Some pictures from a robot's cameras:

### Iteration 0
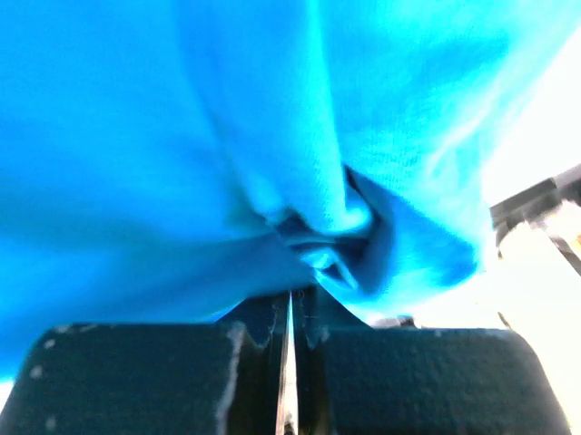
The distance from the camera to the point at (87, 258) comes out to 96 mm.
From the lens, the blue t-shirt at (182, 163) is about 82 mm away.
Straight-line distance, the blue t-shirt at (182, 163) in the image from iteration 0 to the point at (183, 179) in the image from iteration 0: 5 mm.
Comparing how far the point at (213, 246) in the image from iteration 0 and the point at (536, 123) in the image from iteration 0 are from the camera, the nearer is the point at (213, 246) in the image from iteration 0.

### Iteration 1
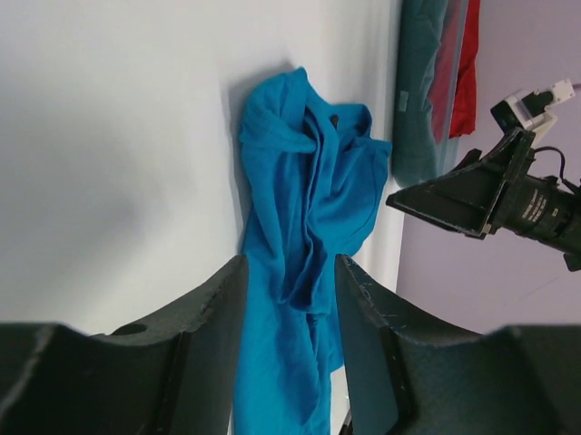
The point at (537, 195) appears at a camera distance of 330 mm.
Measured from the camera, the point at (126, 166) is 138 mm away.
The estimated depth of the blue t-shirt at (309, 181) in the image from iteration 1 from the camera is 232 mm.
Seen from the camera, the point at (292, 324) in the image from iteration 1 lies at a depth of 274 mm.
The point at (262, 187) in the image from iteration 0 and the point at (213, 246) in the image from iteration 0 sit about 26 mm from each other.
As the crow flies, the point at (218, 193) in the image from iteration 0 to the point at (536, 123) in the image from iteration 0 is 144 mm.
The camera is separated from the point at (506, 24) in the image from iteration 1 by 574 mm.
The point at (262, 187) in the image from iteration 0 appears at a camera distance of 90 mm.
